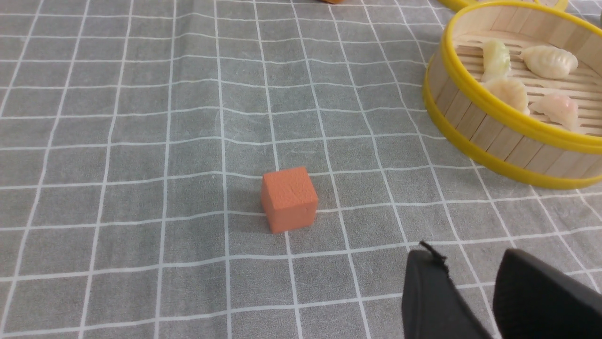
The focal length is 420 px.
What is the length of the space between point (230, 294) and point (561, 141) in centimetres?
29.7

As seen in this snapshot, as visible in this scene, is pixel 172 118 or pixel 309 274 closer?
pixel 309 274

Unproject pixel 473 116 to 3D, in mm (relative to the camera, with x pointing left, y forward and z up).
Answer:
(-153, 386, 53)

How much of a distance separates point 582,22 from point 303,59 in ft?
1.001

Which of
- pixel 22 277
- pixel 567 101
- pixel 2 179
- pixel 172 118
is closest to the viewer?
pixel 22 277

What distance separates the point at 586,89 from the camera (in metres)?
0.467

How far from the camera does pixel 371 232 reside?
34.8cm

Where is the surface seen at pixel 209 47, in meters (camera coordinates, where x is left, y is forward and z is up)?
(0.103, 0.465, 0.139)

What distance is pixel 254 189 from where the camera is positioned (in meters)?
0.357

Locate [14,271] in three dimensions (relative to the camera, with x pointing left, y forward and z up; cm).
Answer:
(19.7, 28.9, -6.6)

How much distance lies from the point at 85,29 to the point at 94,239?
10.24 inches

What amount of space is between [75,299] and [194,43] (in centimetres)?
29.1

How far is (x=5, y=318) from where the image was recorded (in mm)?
270

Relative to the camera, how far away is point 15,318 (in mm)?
271

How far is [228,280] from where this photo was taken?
0.305 meters

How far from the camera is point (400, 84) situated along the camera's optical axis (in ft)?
1.549

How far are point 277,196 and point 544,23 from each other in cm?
39.0

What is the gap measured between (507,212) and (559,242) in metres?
0.048

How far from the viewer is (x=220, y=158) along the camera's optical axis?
0.373 metres

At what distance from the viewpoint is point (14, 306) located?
0.275 meters

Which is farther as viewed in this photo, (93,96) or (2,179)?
(93,96)

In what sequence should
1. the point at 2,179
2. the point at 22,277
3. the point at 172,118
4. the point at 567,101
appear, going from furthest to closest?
1. the point at 567,101
2. the point at 172,118
3. the point at 2,179
4. the point at 22,277

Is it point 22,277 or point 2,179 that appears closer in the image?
point 22,277
